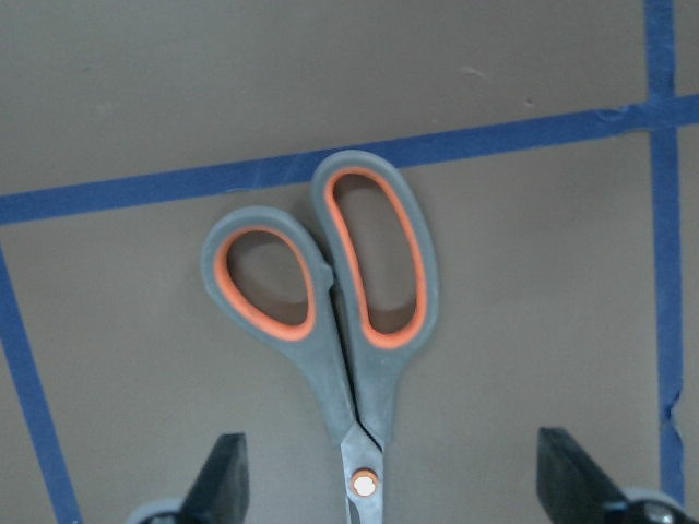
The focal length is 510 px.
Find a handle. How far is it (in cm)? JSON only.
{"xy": [379, 355], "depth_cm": 17.8}
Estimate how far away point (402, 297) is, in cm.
18.2
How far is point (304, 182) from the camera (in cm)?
17.4
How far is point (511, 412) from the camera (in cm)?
19.2
